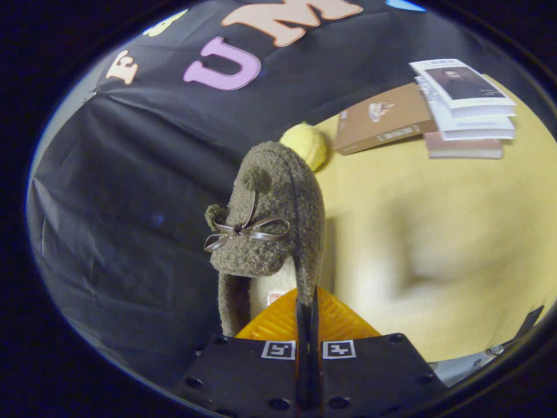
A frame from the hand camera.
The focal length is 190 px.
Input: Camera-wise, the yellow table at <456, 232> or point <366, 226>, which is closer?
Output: The yellow table at <456, 232>
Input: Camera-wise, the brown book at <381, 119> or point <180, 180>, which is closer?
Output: The brown book at <381, 119>
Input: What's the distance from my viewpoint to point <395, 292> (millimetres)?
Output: 259 millimetres
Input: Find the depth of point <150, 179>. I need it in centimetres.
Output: 77.3 centimetres
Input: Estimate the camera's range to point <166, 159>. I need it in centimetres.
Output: 86.6 centimetres
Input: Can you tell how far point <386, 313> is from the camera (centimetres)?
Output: 25.2 centimetres
